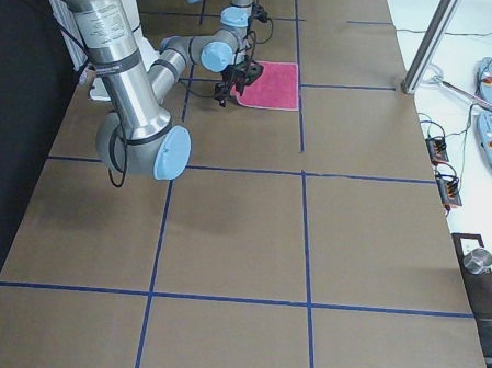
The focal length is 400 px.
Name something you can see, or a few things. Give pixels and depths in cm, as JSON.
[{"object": "pink and grey towel", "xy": [276, 87], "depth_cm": 144.8}, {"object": "grabber reach tool", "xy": [432, 75], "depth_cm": 162.7}, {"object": "aluminium frame post", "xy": [430, 44], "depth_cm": 126.3}, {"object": "orange connector box one", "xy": [437, 148], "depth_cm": 137.0}, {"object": "black tray with metal cylinder", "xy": [482, 288], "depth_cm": 106.7}, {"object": "orange connector box two", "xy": [447, 184], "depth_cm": 129.3}]
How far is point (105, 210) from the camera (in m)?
1.159
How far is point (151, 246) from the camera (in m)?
1.095
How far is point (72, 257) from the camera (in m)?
1.078
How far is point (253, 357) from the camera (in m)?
0.935
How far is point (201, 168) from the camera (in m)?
1.248
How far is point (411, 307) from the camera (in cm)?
100.2
